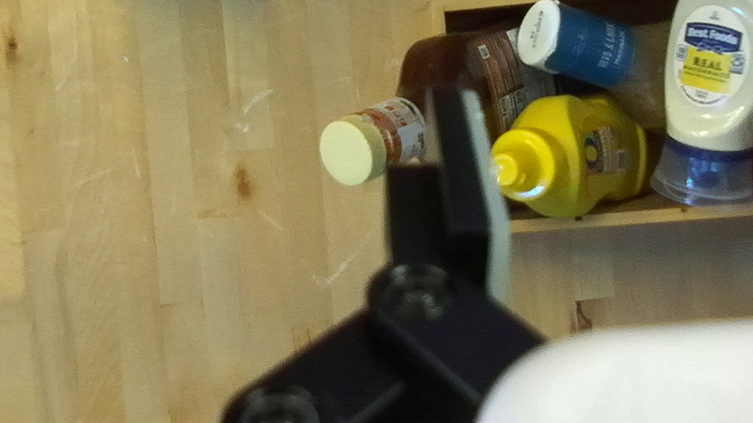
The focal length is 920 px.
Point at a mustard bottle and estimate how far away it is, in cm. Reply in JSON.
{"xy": [569, 161], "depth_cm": 52.3}
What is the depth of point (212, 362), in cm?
61.7
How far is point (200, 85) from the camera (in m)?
0.616
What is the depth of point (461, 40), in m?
0.539
